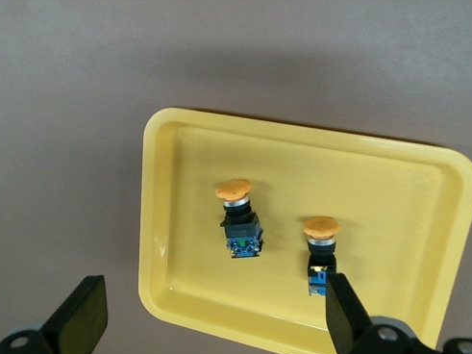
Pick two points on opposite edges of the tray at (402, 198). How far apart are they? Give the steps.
Physical size ~ 33.6 cm
Opposite edges: (140, 220), (458, 266)
Size in the image = sqrt((458 - 140)**2 + (266 - 220)**2) = 321 px
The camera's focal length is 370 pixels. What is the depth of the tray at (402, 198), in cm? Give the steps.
Distance from the camera = focal length * physical size / size in the image = 370 * 33.6 / 321 = 38.7 cm
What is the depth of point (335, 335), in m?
0.133
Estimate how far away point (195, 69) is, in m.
0.403
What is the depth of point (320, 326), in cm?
43.3
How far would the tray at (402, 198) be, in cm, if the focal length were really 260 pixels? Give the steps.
Distance from the camera = focal length * physical size / size in the image = 260 * 33.6 / 321 = 27.2 cm
